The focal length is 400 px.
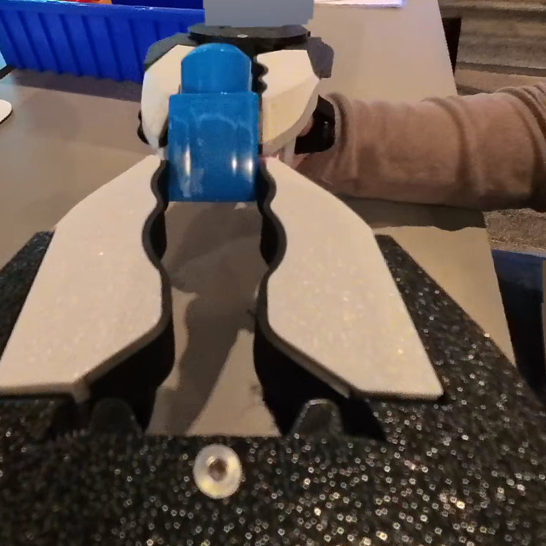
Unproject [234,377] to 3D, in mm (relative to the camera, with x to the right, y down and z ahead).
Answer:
(-28, 61, 269)

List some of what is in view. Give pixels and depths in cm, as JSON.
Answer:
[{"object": "blue one-stud block", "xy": [211, 152], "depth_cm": 13.0}, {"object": "blue bin", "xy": [70, 32], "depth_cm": 41.9}]

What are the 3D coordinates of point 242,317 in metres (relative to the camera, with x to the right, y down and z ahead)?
(-0.025, 0.027, 0.292)

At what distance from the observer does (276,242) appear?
9.9cm

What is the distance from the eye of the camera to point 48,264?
8.0 centimetres

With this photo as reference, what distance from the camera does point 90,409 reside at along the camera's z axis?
0.07 metres

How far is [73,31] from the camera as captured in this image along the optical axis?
0.42m

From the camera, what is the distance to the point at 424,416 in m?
0.07

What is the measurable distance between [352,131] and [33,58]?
17.77 inches

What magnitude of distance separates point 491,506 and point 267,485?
0.03m

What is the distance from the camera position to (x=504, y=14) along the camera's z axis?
231.6 centimetres

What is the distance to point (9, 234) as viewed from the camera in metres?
0.32

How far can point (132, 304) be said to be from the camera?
0.248ft
